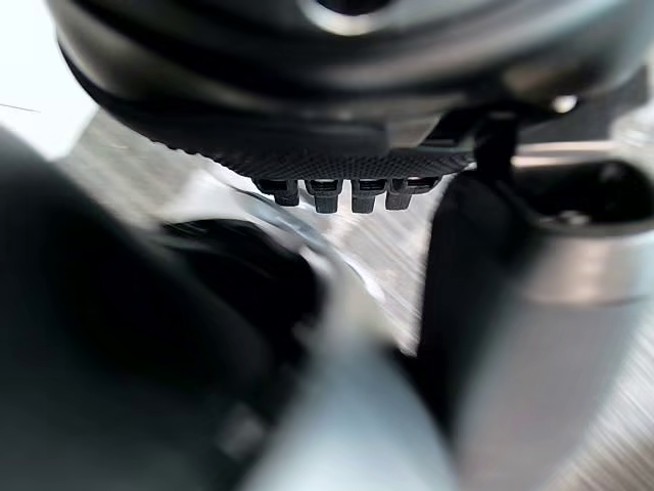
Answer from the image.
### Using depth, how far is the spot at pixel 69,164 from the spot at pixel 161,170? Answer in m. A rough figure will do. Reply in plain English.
I get 0.20 meters.

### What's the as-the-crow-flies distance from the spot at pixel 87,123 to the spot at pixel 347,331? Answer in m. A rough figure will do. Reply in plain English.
It comes to 0.79 meters.

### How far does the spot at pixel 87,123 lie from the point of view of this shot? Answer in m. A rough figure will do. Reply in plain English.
Depth: 0.61 meters.

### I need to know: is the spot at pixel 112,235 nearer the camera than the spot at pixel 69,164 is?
yes

